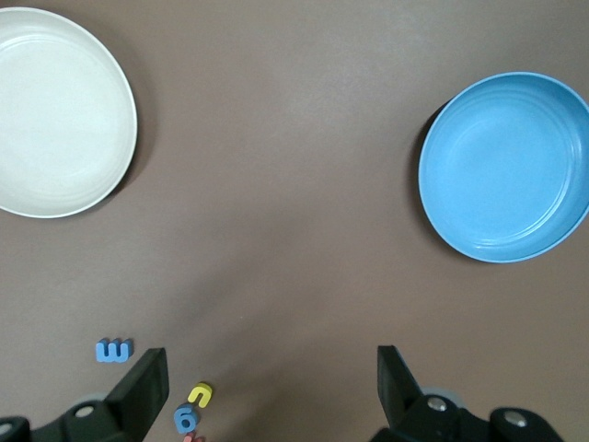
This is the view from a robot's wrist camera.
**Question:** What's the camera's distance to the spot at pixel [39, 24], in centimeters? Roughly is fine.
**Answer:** Somewhere near 34 centimeters.

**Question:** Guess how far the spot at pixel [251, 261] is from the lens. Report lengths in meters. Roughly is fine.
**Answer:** Around 0.40 meters.

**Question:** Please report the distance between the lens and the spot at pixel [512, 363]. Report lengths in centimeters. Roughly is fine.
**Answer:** About 43 centimeters.

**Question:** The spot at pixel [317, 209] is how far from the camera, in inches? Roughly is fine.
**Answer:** The depth is 15 inches.

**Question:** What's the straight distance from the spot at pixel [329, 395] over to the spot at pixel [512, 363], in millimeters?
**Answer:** Around 227 millimeters, point to point.

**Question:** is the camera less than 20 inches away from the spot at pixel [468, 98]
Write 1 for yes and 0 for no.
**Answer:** 1

